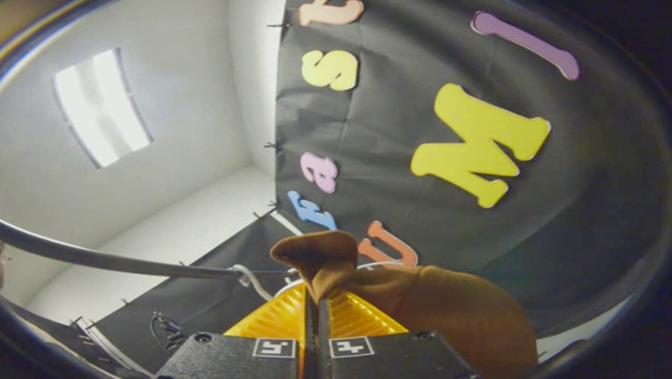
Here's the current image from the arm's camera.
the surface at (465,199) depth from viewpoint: 586 mm.
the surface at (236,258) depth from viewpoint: 1326 mm.
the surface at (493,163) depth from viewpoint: 465 mm.
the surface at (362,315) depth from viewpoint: 93 mm.
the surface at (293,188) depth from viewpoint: 1234 mm.
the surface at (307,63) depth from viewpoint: 675 mm.
